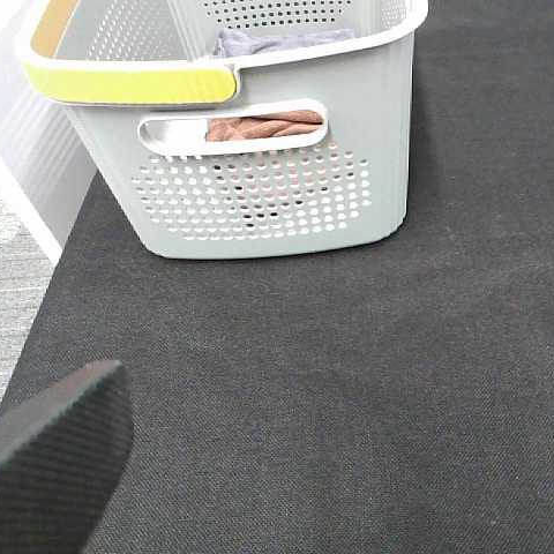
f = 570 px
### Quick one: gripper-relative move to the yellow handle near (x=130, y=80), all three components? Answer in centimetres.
left by 12.0 cm, up by 4.9 cm, forward by 22.0 cm

